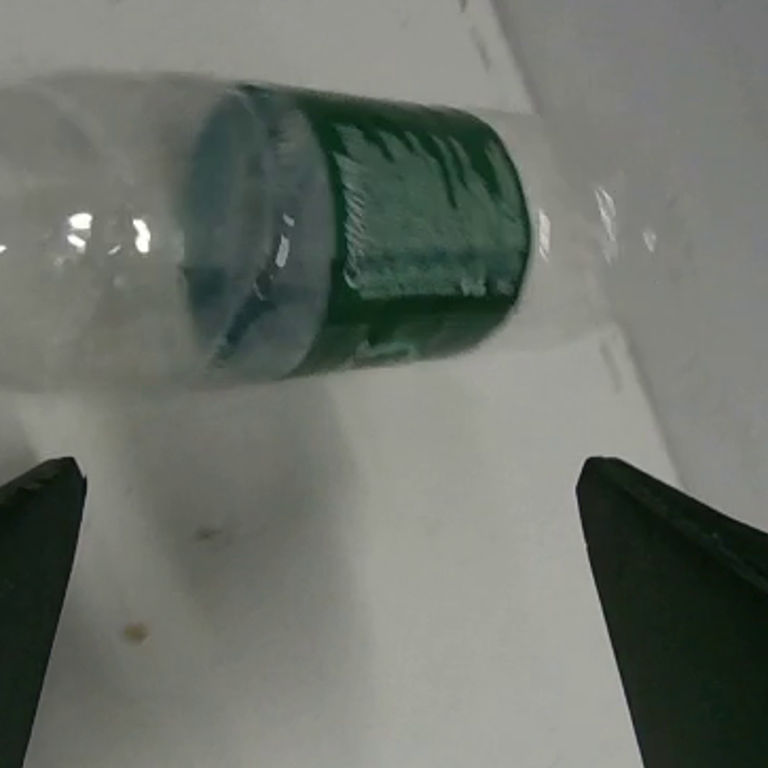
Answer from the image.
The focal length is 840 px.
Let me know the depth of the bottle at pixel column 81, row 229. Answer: The distance between the lens and the bottle is 18.3 cm.
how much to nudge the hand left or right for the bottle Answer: The left/right displacement of the bottle relative to the tool tip is 5.4 cm left.
